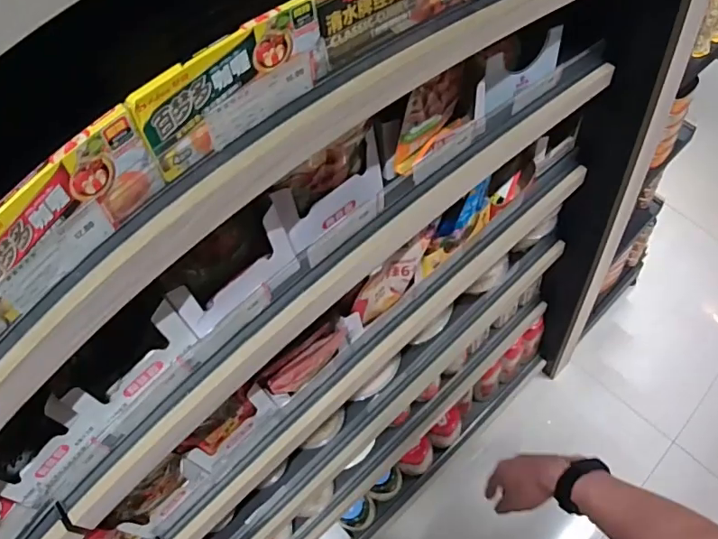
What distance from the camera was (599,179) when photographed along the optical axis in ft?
2.99

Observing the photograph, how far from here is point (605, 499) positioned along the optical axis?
0.48m

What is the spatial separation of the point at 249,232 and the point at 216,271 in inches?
1.86

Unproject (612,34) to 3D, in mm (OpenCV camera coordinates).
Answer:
(342, -345, 686)

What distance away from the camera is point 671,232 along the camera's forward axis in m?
1.96

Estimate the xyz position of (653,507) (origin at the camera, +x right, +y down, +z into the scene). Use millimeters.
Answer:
(265, 221, 431)

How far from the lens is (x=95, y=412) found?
0.48 m

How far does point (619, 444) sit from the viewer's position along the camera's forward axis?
1.41 m

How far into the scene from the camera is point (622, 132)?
800 millimetres

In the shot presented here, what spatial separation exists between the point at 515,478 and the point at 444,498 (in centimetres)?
91.1

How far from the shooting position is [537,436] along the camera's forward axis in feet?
4.75

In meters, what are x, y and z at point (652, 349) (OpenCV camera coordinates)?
(0.925, 0.251, 1.591)

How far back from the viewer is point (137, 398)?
1.618ft

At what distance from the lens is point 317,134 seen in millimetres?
416
